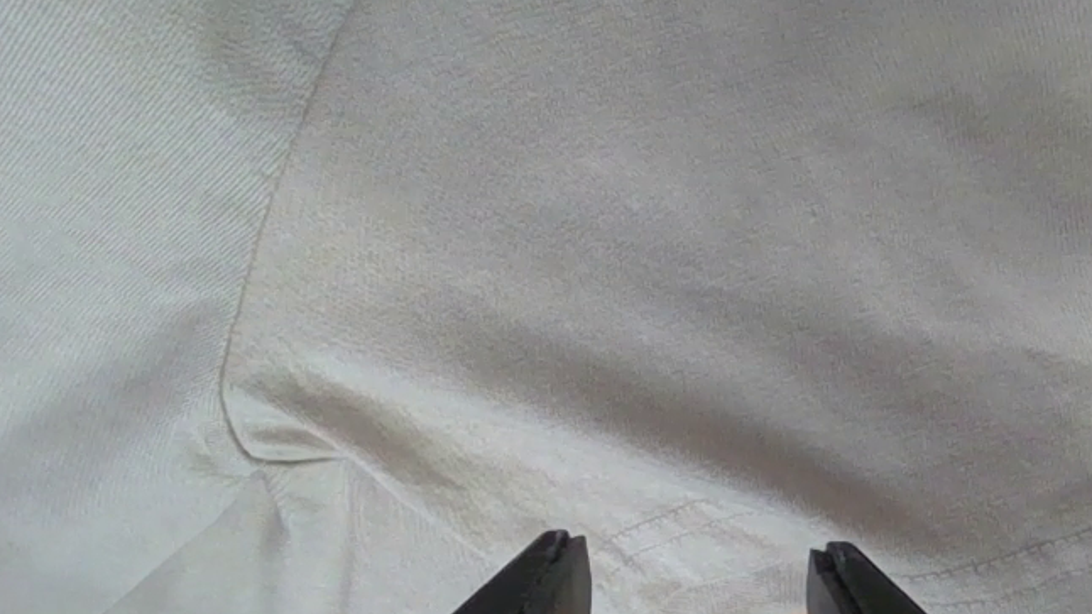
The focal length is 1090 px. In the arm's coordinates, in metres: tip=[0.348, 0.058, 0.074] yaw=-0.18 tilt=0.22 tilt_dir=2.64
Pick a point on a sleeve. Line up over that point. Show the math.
Sleeve: pixel (847, 279)
Spot straight below the gripper: (764, 285)
Gap right in the picture ≈ 0.014 m
Gap up in the picture ≈ 0.003 m
Picture right, in the arm's axes = (cos(yaw), sin(yaw)) = (cos(-0.18), sin(-0.18)) = (0.984, -0.179)
Picture up, in the arm's axes = (-sin(yaw), cos(yaw)) = (0.179, 0.984)
Move = gap right × picture right + gap up × picture up = 0.014 × (0.984, -0.179) + 0.003 × (0.179, 0.984) = (0.014, 0.000) m
Goal = tip + move = (0.348, 0.058) + (0.014, 0.000) = (0.362, 0.058) m
Distance to move = √(0.014² + 0.000²) = 0.014 m
Lined up before the move (within 0.02 m)? 0.014 < 0.02, so yes
